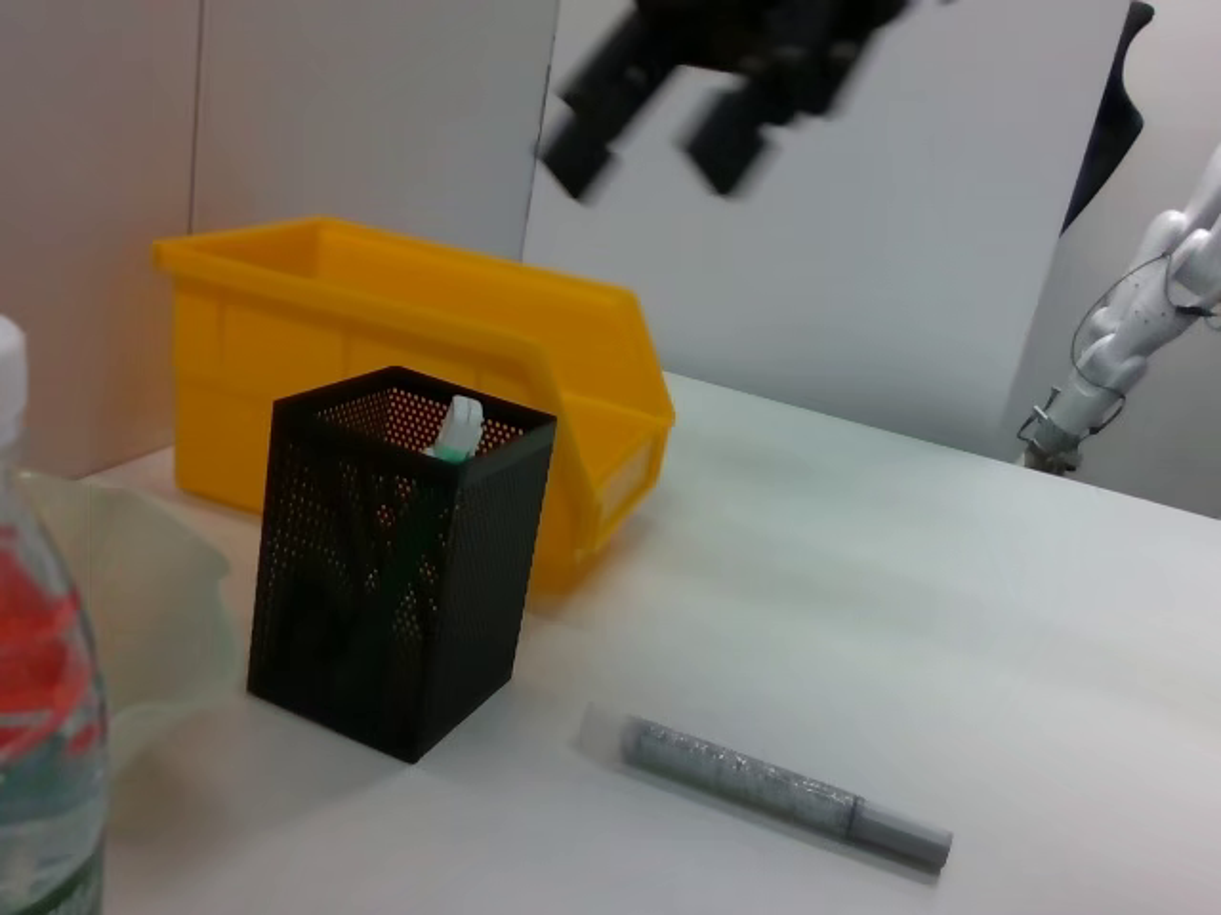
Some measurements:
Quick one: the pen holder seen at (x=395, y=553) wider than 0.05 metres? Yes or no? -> yes
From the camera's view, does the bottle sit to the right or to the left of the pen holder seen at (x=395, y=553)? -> left
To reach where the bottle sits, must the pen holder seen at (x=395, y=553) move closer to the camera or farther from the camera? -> closer
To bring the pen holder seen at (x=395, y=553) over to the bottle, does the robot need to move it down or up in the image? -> down
